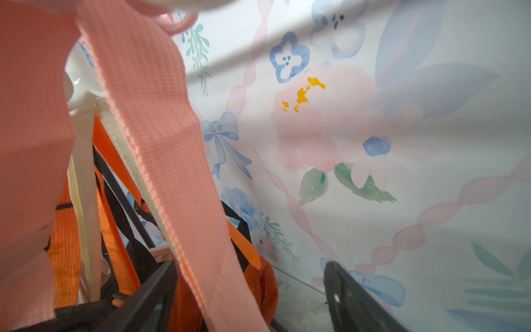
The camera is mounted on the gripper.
- What is the separation between the fingertips and the orange strap at pixel (65, 249), in millimeters? No need to be exact. Spell it out.
- two hundred ninety-two millimetres
